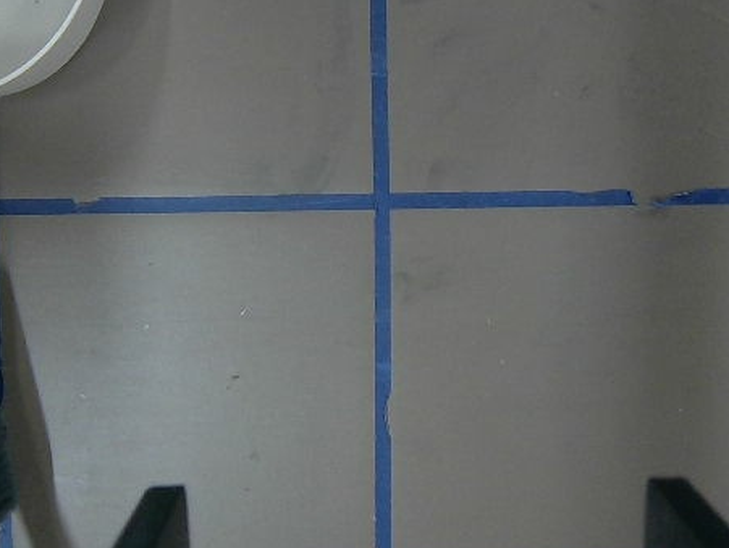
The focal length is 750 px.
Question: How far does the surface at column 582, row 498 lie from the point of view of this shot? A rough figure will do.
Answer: About 49 centimetres

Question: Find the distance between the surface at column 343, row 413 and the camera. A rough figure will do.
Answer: About 48 centimetres

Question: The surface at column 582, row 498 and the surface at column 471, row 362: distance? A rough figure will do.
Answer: About 11 centimetres

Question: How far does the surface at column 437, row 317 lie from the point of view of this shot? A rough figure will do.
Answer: About 47 centimetres

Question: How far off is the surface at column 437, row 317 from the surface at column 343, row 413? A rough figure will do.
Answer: About 8 centimetres

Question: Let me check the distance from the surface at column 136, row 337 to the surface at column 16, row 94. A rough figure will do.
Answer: About 16 centimetres

